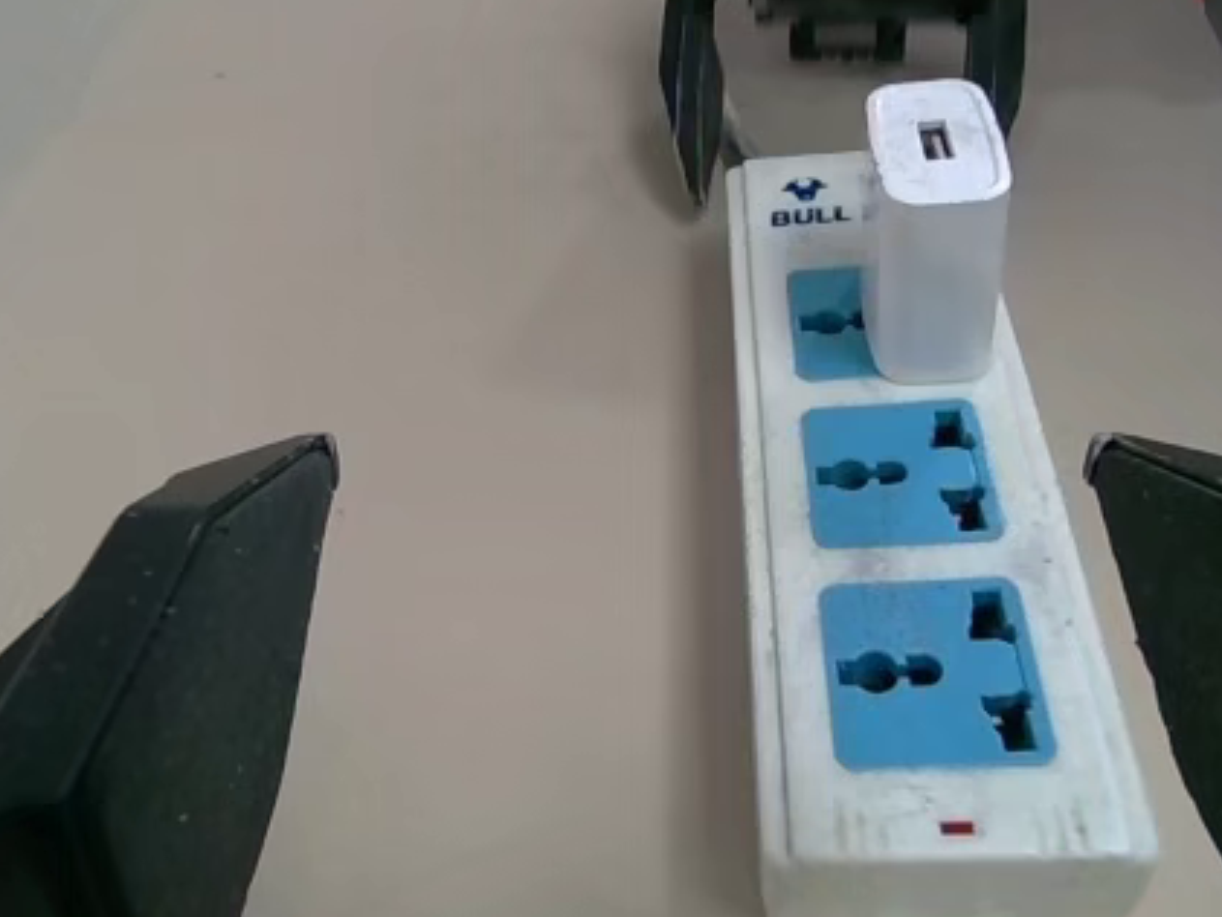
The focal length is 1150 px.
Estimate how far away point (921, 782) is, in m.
0.167
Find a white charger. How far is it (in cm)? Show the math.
Pixel: (938, 230)
Opposite edges: (935, 382), (939, 80)
Apparent size = √((939 − 935)² + (382 − 80)²) = 302 px
Real size ≈ 5.7 cm
Distance = focal length × real size ÷ apparent size = 1150 × 5.7 ÷ 302 = 21.7 cm
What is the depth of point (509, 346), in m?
0.277
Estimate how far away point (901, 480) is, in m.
0.208
